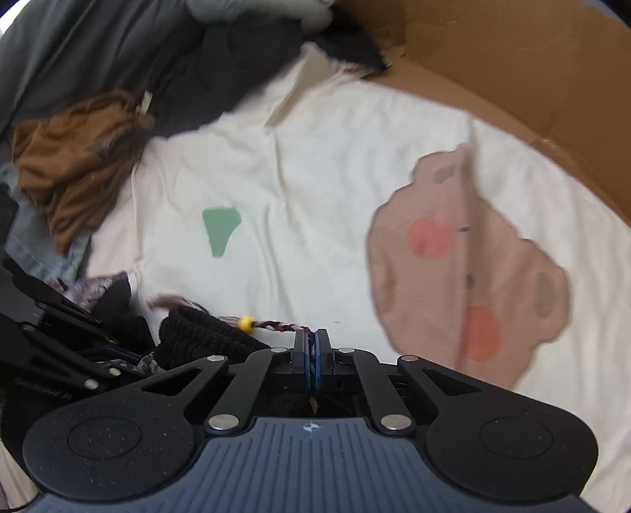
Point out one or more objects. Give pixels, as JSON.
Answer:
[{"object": "braided drawstring", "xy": [282, 327]}, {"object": "cardboard wall", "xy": [512, 51]}, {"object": "yellow bead", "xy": [245, 323]}]

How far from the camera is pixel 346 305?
8.08 inches

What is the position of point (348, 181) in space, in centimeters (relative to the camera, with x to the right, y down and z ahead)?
(3.1, -7.7, 25.8)

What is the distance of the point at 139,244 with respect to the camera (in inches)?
10.60

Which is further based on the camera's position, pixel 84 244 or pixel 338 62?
pixel 338 62

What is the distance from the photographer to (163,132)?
13.57 inches

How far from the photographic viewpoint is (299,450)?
4.8 cm

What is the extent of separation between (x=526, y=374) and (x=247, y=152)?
0.33 m

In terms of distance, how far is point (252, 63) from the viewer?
0.31 meters

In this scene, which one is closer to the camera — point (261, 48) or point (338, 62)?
point (261, 48)

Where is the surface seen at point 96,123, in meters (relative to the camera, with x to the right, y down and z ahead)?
(-0.317, -0.208, 0.300)

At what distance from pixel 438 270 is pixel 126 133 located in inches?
15.65

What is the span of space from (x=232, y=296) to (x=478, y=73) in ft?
1.50

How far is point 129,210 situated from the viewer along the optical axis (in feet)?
0.97

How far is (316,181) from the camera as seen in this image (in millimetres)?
264

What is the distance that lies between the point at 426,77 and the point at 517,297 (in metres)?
0.39

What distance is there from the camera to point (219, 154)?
0.30 meters

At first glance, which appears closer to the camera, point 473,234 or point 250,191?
point 473,234
